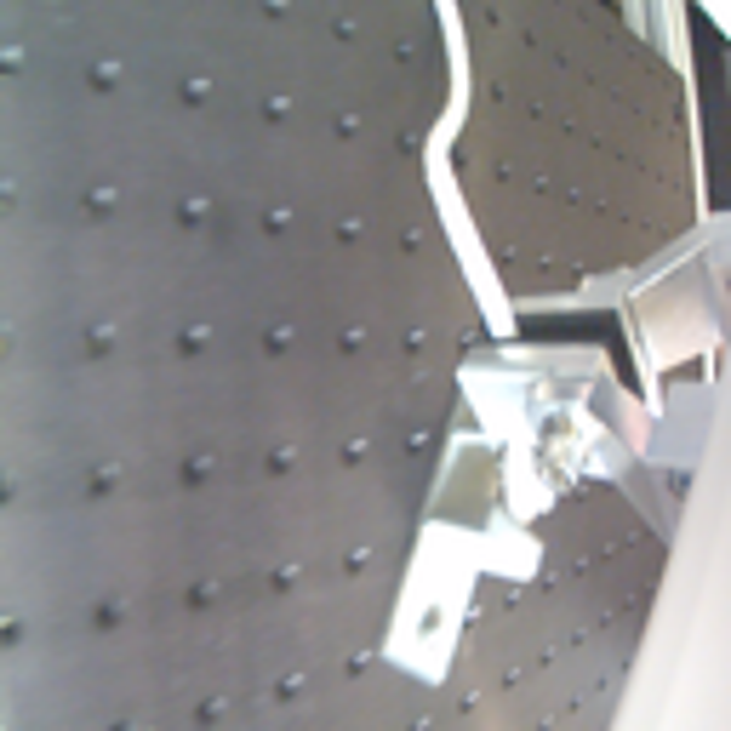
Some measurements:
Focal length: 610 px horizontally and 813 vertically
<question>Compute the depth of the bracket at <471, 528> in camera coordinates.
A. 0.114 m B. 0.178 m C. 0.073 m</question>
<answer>B</answer>
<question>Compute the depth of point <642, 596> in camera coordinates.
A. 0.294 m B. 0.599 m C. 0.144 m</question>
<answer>A</answer>
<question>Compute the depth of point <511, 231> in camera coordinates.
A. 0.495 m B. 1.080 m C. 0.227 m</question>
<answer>C</answer>
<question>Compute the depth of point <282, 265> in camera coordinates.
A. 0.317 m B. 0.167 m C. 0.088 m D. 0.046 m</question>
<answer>B</answer>
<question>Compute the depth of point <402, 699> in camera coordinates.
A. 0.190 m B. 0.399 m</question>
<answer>A</answer>
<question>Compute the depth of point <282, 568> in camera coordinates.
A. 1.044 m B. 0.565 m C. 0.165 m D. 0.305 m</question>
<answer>C</answer>
